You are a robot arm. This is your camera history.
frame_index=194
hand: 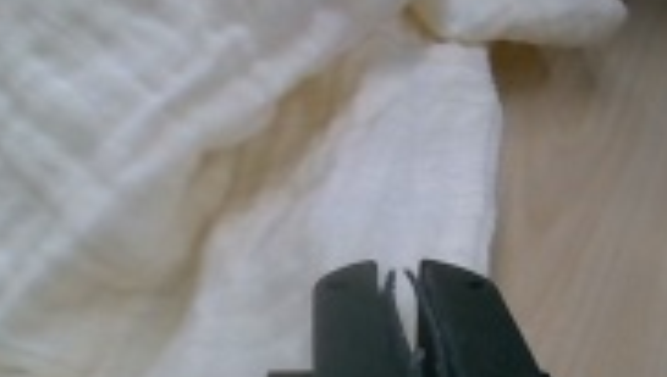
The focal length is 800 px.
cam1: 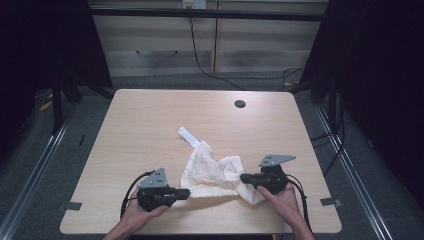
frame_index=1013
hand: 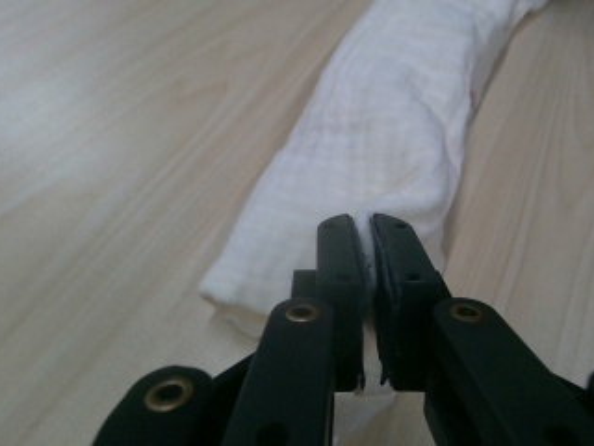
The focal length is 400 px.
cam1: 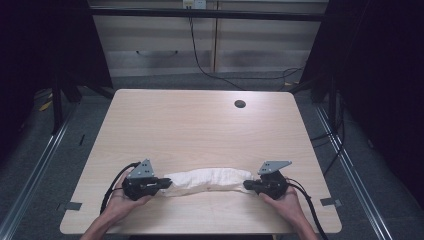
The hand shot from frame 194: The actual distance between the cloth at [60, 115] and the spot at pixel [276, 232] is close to 5.3 cm.
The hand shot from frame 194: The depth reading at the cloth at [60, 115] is 16.8 cm.
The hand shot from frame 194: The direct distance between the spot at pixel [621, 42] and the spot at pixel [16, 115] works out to 23.0 cm.
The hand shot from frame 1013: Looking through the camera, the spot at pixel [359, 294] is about 7.8 cm away.
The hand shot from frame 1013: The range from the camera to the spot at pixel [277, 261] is 12.0 cm.
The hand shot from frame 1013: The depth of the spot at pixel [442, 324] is 6.6 cm.
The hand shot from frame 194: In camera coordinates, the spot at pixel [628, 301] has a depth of 20.7 cm.
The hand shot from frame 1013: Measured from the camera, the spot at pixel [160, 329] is 13.5 cm away.
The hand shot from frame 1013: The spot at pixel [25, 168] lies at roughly 17.4 cm from the camera.
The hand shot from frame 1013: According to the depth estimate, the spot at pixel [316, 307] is 7.3 cm from the camera.
